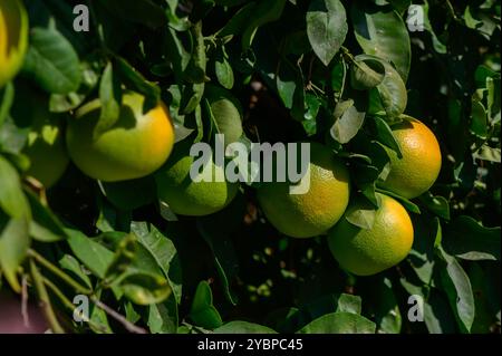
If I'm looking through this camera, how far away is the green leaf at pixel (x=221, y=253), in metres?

1.218

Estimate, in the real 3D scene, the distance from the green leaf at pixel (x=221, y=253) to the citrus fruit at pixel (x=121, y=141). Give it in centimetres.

25.7

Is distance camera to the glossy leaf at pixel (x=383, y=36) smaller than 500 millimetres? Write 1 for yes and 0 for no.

0

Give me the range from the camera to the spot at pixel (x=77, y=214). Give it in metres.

1.177

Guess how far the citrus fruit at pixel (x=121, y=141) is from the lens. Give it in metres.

0.993

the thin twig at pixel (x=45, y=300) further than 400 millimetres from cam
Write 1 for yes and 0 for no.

1

